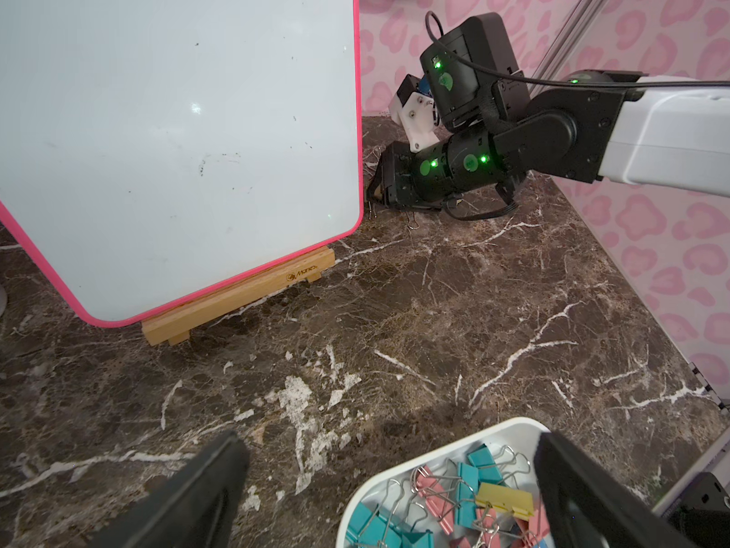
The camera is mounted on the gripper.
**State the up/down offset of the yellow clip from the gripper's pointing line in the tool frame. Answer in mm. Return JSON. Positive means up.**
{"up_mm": -235}

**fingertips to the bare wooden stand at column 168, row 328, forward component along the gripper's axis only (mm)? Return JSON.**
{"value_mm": 161}

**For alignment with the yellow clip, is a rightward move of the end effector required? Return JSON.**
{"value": true}

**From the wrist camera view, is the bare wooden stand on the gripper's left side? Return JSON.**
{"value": true}

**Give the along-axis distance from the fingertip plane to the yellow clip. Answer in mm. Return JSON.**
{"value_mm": 113}

